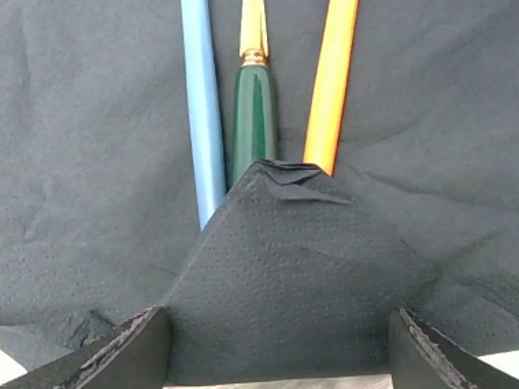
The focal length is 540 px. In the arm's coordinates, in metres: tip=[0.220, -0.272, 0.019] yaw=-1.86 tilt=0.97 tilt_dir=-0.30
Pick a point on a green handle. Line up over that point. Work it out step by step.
Green handle: at (254, 86)
Going straight down, the gripper lands at: (280, 320)
Gap right in the picture ≈ -0.008 m
Gap up in the picture ≈ 0.064 m
Picture right, in the arm's axes = (cos(yaw), sin(yaw)) = (cos(-1.86), sin(-1.86)) = (-0.285, -0.958)
Picture up, in the arm's axes = (-sin(yaw), cos(yaw)) = (0.958, -0.285)
Move = gap right · picture right + gap up · picture up = -0.008 · (-0.285, -0.958) + 0.064 · (0.958, -0.285) = (0.064, -0.011) m
New position = tip + move = (0.220, -0.272) + (0.064, -0.011) = (0.284, -0.283) m
Length of the move = √(0.064² + (-0.011)²) = 0.065 m
Already lined up (within 0.02 m)? 0.065 ≥ 0.02, so no
